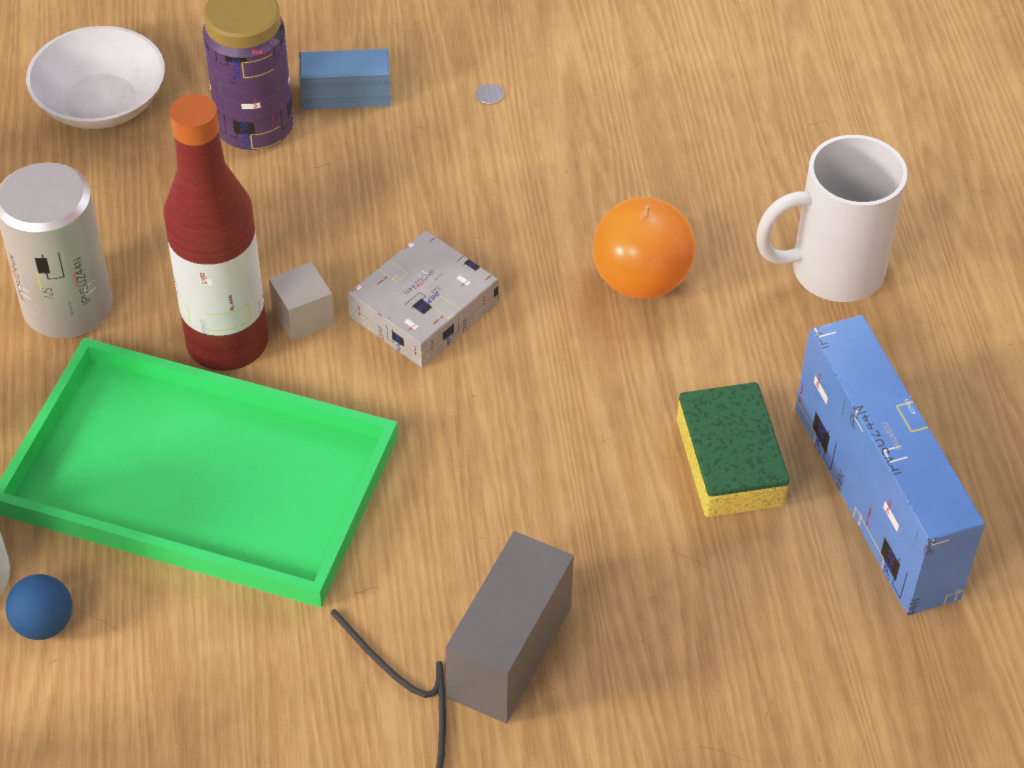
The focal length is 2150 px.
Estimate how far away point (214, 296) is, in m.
1.485
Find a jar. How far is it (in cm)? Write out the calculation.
Pixel: (248, 71)
Edges: (209, 77), (288, 69)
Size in pixels = √((288 - 209)² + (77 - 69)²) = 79 px
Physical size ≈ 6.0 cm
Depth = focal length × physical size / size in pixels = 2150 × 6.0 / 79 = 163.3 cm
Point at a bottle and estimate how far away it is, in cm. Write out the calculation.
Pixel: (213, 245)
Edges: (167, 238), (254, 226)
Size in pixels = √((254 - 167)² + (238 - 226)²) = 88 px
Physical size ≈ 5.9 cm
Depth = focal length × physical size / size in pixels = 2150 × 5.9 / 88 = 144.1 cm
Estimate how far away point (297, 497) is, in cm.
147.8
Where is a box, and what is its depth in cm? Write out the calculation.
Pixel: (887, 465)
Edges: (815, 328), (961, 598)
Size in pixels = √((961 - 815)² + (598 - 328)²) = 307 px
Physical size ≈ 20.5 cm
Depth = focal length × physical size / size in pixels = 2150 × 20.5 / 307 = 143.6 cm
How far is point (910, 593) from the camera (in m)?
1.409
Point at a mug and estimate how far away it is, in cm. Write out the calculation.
Pixel: (840, 228)
Edges: (799, 281), (895, 151)
Size in pixels = √((895 - 799)² + (281 - 151)²) = 162 px
Physical size ≈ 12.1 cm
Depth = focal length × physical size / size in pixels = 2150 × 12.1 / 162 = 160.6 cm
